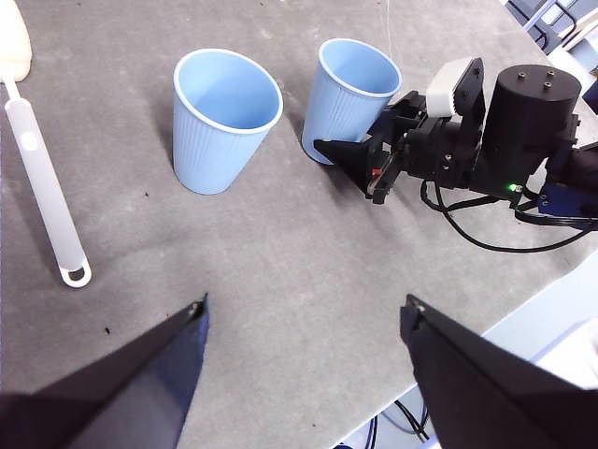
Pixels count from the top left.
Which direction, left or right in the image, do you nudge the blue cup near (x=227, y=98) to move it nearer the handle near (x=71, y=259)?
left

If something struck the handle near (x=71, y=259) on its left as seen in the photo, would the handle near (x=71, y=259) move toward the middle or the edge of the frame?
the middle

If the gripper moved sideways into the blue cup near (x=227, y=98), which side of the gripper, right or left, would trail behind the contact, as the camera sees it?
right

